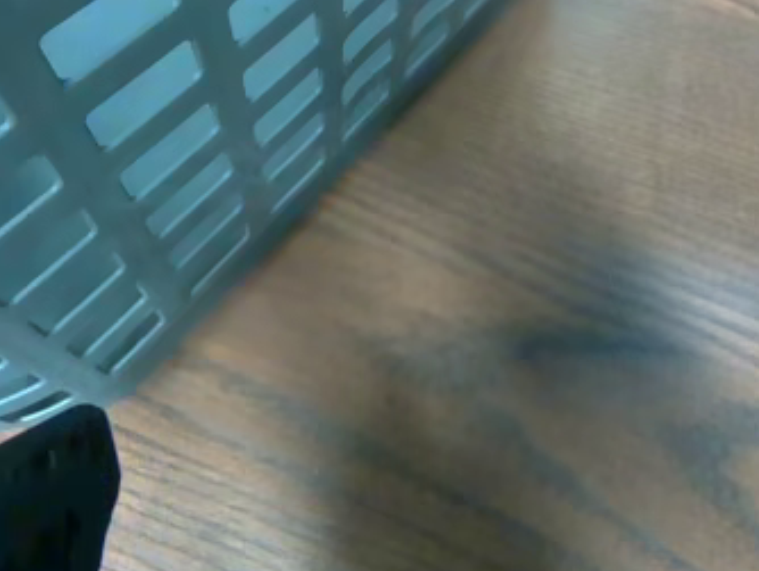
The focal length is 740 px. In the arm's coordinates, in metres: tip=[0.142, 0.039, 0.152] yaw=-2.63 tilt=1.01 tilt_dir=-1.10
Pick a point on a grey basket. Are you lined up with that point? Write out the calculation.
Grey basket: pixel (37, 230)
Spot straight below the gripper: (428, 559)
Offset right in the image ≈ -0.081 m
Offset up in the image ≈ 0.047 m
Image right, in the arm's axes = (cos(yaw), sin(yaw)) = (cos(-2.63), sin(-2.63)) = (-0.872, -0.490)
Image up, in the arm's axes = (-sin(yaw), cos(yaw)) = (0.490, -0.872)
Move = offset right * image right + offset up * image up = -0.081 * (-0.872, -0.490) + 0.047 * (0.490, -0.872) = (0.094, -0.001) m
New position = tip + move = (0.142, 0.039) + (0.094, -0.001) = (0.236, 0.038) m
Distance to move = sqrt(0.094^2 + (-0.001)^2) = 0.094 m
Lined up (within 0.02 m)? 0.094 >= 0.02, so no
